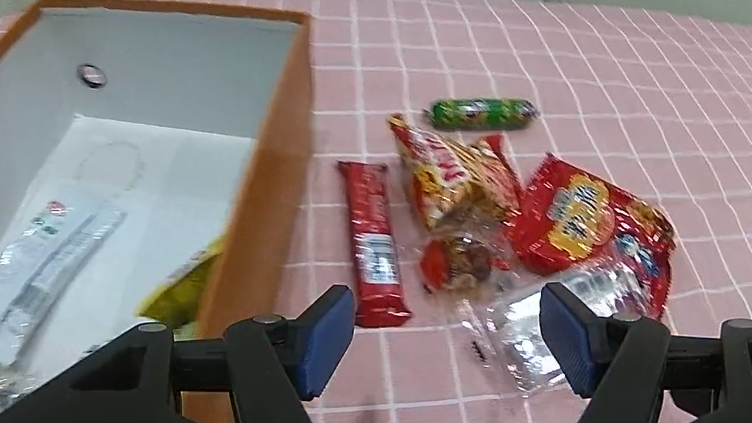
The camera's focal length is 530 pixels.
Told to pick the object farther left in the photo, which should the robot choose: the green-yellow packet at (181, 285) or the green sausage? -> The green-yellow packet.
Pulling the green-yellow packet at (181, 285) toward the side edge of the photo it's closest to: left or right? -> Left.
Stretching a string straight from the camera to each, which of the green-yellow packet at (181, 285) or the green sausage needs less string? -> The green-yellow packet.
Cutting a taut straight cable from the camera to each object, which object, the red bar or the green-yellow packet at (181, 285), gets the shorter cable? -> The green-yellow packet.
